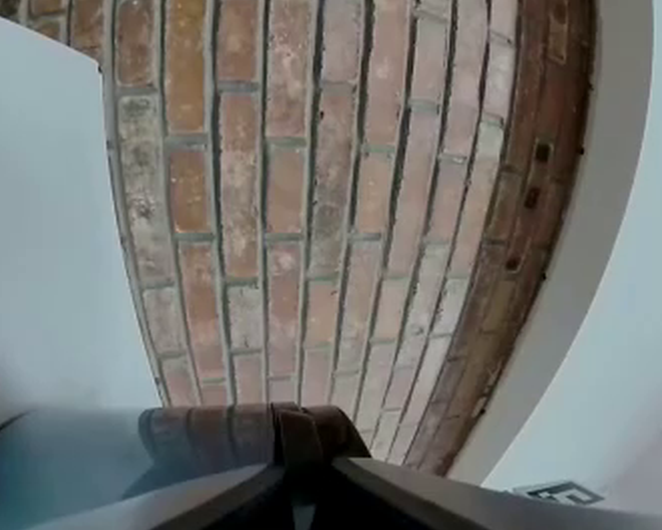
Depth to the surface at (366,404), please.

Estimated at 54.6 centimeters.

Tell me how far into the scene the surface at (420,123) sits, measured from the camera.

It's 38.5 centimeters away.

distance from camera to the surface at (518,316)?

Approximately 55.5 centimeters.

Along the viewing direction, how far away is the surface at (468,492)?

Somewhere near 6.5 centimeters.

